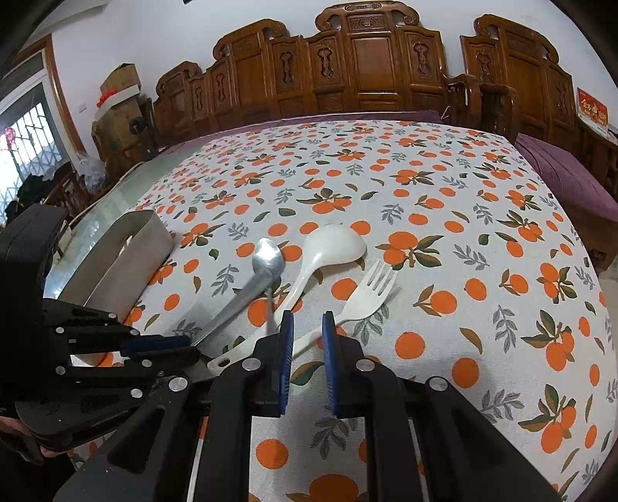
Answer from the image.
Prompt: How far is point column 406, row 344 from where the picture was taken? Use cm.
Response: 14.3 centimeters

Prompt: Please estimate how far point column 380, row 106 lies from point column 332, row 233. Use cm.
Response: 107.1 centimeters

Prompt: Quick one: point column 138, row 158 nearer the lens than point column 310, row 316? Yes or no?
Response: No

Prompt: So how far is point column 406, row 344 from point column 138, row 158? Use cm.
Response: 212.6 centimeters

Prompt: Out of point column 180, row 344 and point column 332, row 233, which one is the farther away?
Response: Point column 332, row 233

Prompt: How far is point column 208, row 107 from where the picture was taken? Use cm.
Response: 126.7 centimeters

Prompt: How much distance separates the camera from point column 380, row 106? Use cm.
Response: 93.0 centimeters

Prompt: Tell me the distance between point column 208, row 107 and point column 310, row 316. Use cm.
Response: 167.9 centimeters

